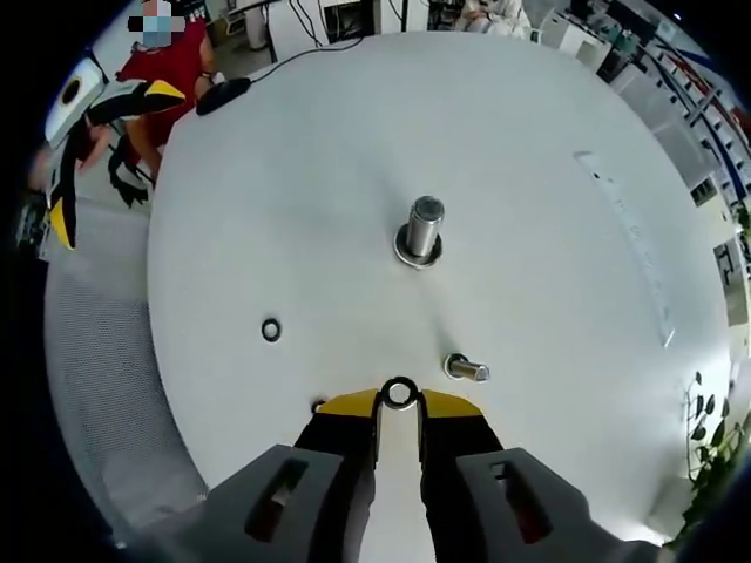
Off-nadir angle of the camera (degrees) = 15
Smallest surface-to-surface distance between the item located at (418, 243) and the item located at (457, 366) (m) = 0.067
